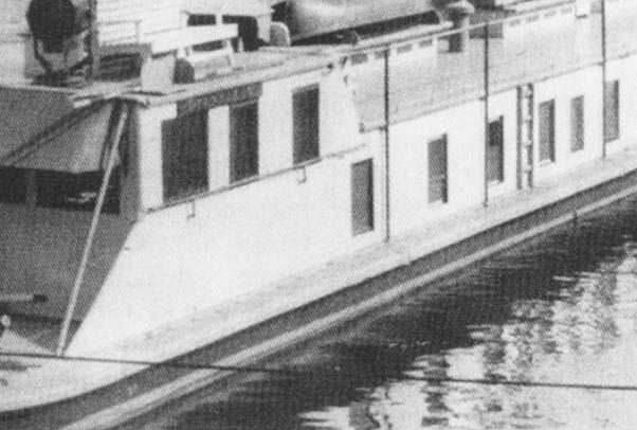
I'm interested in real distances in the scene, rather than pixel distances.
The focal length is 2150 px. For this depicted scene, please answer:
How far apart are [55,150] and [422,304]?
8.78 meters

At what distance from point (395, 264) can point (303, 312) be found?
8.88 feet

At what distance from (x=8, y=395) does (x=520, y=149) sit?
50.0 ft

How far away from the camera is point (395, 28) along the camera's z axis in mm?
36200

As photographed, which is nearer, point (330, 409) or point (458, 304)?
point (330, 409)

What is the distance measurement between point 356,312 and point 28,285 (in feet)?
19.1

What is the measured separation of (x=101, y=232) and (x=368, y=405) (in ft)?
14.4

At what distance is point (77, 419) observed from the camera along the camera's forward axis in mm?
21836

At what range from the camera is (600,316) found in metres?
30.8

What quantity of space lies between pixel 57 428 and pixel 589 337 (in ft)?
33.7

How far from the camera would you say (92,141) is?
22.9 m

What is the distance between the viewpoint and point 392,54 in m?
33.7

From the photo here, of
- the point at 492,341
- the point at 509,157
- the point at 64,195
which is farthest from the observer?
the point at 509,157

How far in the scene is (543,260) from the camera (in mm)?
33697

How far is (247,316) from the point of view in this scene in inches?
984

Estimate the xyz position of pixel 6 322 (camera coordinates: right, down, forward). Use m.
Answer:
(-3.24, 1.12, 22.28)

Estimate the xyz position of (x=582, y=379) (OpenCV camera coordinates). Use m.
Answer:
(3.34, 2.08, 27.61)

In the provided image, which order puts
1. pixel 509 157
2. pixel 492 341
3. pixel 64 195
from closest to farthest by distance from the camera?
pixel 64 195
pixel 492 341
pixel 509 157

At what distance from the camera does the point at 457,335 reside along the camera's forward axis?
95.8 ft

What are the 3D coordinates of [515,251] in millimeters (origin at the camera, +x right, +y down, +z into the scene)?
(3071, 565, 33822)

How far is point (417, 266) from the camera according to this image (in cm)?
2951

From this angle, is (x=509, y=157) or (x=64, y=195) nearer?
(x=64, y=195)

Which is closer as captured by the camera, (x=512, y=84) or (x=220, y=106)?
(x=220, y=106)
